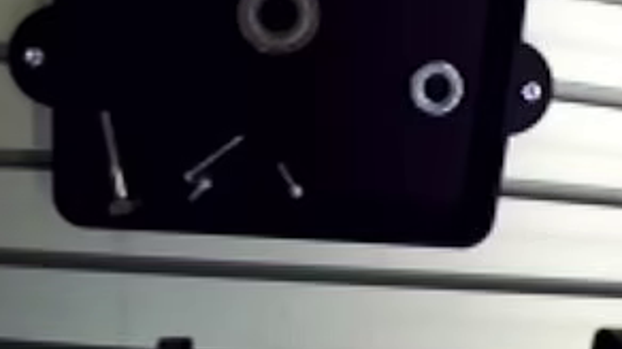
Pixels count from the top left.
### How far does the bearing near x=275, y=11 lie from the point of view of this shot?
Approximately 13.7 inches.

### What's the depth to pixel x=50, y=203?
Approximately 14.5 inches.

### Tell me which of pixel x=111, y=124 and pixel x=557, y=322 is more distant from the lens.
Pixel x=557, y=322.

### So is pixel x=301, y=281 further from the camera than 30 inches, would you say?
No.

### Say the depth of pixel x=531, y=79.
Approximately 14.3 inches.

